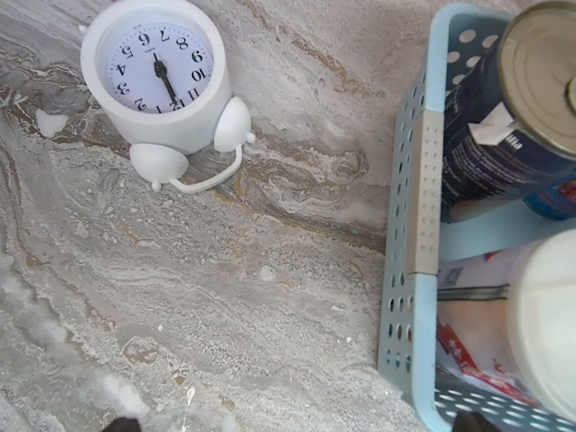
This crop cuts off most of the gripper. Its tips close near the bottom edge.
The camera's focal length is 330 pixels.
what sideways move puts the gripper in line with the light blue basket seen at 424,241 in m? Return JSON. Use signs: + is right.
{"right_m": 0.060}
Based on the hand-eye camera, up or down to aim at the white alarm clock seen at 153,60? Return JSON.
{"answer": "up"}
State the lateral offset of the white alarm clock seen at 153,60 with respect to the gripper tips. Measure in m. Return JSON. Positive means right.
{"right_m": -0.093}
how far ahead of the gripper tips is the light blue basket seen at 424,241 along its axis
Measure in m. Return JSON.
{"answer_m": 0.075}
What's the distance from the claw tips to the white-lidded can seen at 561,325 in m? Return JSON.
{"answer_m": 0.095}
